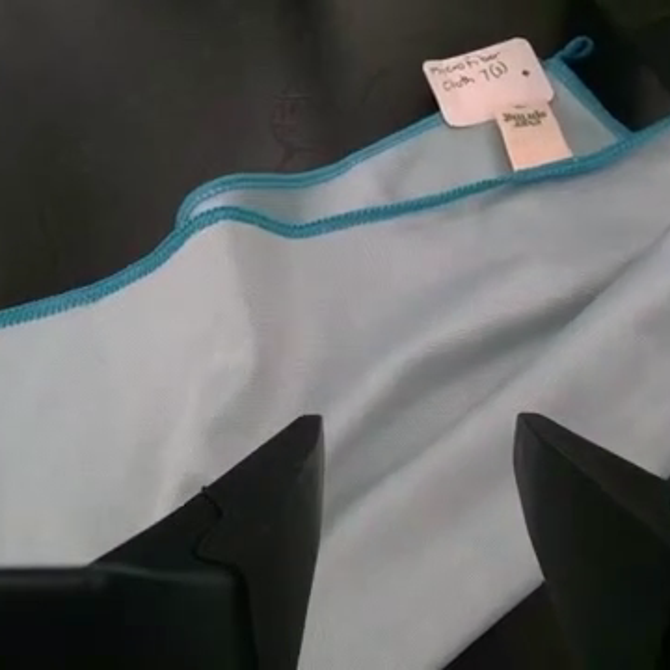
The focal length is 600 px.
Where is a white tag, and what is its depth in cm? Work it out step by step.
Location: (482, 88)
Edge pixels: (436, 97), (540, 69)
Size in pixels = sqrt((540 - 436)^2 + (97 - 69)^2) = 108 px
True size: about 4.8 cm
Depth = focal length * true size / size in pixels = 600 * 4.8 / 108 = 26.7 cm
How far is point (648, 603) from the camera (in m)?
0.066
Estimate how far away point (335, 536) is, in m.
0.181
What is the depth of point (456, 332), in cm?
21.1
